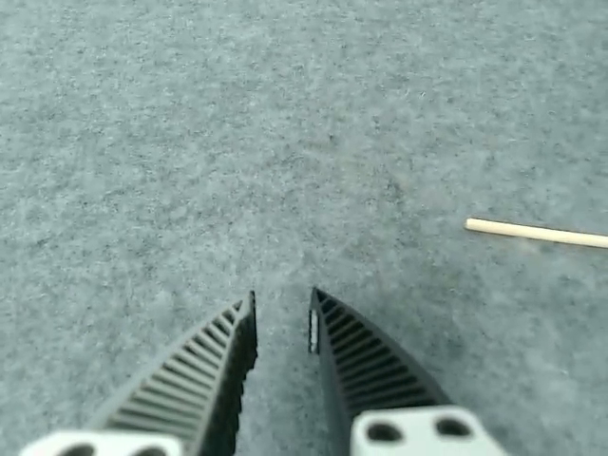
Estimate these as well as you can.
- Tell me the distance from the camera to the spot at <551, 136>. I need it in inches. Reply in plain English.
- The spot at <551, 136> has a depth from the camera of 10.5 inches.
- Determine the distance from the spot at <305, 314> to the spot at <226, 333>. I need it in inches. Reply in plain English.
- The actual distance between the spot at <305, 314> and the spot at <226, 333> is close to 3.6 inches.
- In the actual world, the spot at <219, 112> is how far from the spot at <551, 136> (inches)? Reply in plain English.
- Going straight from the spot at <219, 112> to the spot at <551, 136> covers 8.1 inches.
- How far back is the spot at <417, 71> relative to the spot at <210, 348>, as seen by the camera (inches)? Reply in plain English.
- Subtracting the depth of the spot at <210, 348> from that of the spot at <417, 71> gives 7.2 inches.
- Need to know how much deeper the spot at <305, 314> is than the spot at <226, 333>. I need it in inches. Reply in plain English.
- The spot at <305, 314> sits deeper in the scene than the spot at <226, 333>, by 3.5 inches.
- Need depth of the spot at <70, 221> from the camera. I need it in inches. Reply in plain English.
- As far as I can tell, the spot at <70, 221> is 8.8 inches from the camera.
- Is the spot at <219, 112> at less than 5.7 inches from the camera? (Y/N)
- N
- Tell me how far it is between the spot at <210, 348> and the spot at <417, 71>. I need it in inches. Reply in plain English.
- The real-world distance between the spot at <210, 348> and the spot at <417, 71> is approximately 9.7 inches.
